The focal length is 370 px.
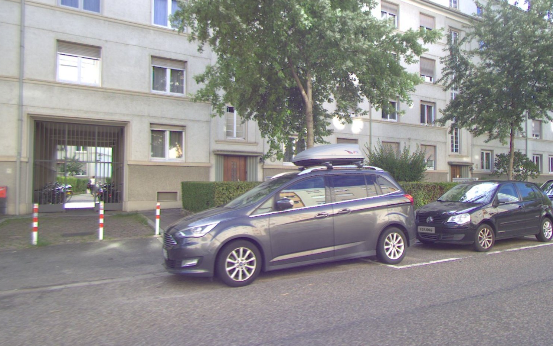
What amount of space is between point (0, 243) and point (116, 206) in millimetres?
8237

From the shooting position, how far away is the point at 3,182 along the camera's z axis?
575 inches

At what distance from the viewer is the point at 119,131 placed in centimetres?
1885

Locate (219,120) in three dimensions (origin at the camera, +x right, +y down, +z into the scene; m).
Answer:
(-2.85, -2.55, 18.77)

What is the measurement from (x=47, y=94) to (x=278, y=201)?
14054 mm

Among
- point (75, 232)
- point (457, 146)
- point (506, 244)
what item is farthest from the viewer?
point (457, 146)

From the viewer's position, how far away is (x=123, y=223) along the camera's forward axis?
1209cm

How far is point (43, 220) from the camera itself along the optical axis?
501 inches

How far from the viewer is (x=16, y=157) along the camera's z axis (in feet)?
48.9

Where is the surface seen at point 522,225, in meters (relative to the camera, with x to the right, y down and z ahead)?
(5.72, 1.17, 8.08)

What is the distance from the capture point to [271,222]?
17.4 ft

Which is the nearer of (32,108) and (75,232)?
(75,232)

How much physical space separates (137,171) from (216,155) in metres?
3.70

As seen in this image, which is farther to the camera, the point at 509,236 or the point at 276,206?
the point at 509,236

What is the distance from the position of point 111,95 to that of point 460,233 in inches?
589

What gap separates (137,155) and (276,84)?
27.2ft

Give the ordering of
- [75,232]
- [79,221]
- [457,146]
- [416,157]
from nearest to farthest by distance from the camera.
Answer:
[75,232] < [79,221] < [416,157] < [457,146]

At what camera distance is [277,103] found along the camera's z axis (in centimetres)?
1396

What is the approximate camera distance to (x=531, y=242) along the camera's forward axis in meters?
7.92

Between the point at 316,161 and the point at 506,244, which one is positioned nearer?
the point at 316,161

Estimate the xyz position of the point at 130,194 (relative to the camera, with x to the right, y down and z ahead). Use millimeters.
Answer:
(-6395, 902, 16748)

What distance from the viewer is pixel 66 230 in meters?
10.6

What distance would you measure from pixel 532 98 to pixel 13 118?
20297mm
